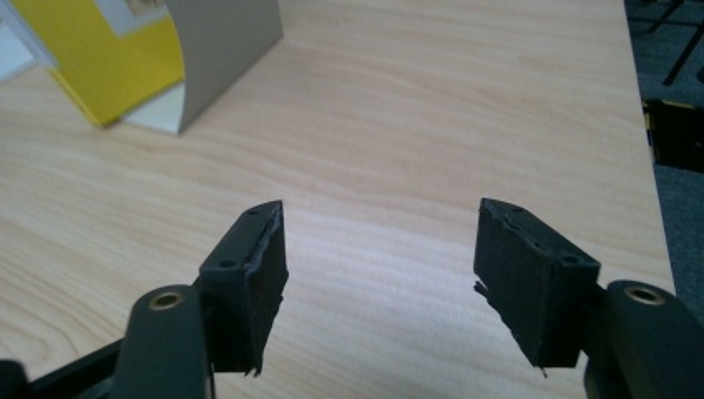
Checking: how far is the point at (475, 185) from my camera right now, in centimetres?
about 19.5 centimetres
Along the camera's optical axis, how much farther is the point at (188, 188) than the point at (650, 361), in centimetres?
about 14.8 centimetres
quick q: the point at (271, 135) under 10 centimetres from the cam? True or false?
false
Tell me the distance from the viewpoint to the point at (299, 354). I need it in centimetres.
about 14.0 centimetres
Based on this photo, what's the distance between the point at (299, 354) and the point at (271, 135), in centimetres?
about 13.5 centimetres
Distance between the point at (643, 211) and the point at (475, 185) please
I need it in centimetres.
about 8.3 centimetres
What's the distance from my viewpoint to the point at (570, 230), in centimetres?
about 17.5 centimetres
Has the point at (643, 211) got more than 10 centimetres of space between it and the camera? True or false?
true
